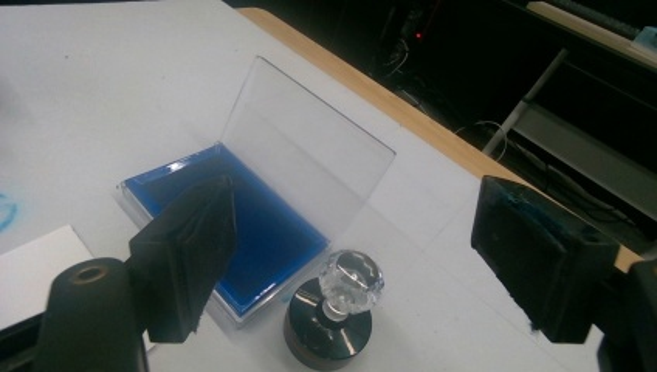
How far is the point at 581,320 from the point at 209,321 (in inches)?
7.55

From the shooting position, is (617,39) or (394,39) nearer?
(617,39)

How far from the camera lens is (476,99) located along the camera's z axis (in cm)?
171.8

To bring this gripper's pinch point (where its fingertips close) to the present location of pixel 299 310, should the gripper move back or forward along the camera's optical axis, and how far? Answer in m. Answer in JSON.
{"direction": "forward", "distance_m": 0.088}

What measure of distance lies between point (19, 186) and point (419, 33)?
1.999 m

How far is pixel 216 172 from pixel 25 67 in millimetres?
230

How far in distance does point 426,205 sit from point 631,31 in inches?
47.46

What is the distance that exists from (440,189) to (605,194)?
1532 mm

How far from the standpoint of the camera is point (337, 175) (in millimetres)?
250

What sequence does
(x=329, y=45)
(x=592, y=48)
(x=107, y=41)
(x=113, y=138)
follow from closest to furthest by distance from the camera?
(x=113, y=138) → (x=107, y=41) → (x=592, y=48) → (x=329, y=45)

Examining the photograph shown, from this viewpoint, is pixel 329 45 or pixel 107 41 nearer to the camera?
pixel 107 41

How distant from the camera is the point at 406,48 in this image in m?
1.885

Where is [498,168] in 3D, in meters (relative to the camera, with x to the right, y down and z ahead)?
(0.231, -0.024, 0.455)

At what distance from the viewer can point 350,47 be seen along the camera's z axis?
153.9 cm

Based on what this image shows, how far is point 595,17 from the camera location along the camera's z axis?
3.607 feet

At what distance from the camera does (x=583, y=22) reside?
101.7 cm

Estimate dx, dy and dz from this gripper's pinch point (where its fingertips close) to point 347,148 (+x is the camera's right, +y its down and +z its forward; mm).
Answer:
(5, -33, 129)

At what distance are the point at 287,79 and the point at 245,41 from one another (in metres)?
0.273

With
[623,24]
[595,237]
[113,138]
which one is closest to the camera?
[595,237]

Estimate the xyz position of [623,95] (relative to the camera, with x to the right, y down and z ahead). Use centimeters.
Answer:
(110.7, -33.8, 125.2)

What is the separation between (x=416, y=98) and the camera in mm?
2036

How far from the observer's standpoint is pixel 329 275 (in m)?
0.170

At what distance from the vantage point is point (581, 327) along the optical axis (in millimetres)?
69

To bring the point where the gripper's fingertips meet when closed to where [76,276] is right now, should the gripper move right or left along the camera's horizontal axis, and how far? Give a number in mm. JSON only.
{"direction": "left", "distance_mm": 54}

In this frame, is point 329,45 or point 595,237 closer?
point 595,237

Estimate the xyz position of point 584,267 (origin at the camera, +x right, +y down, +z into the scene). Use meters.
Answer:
(0.050, 0.016, 0.065)

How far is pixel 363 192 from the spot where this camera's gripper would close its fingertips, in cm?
13.1
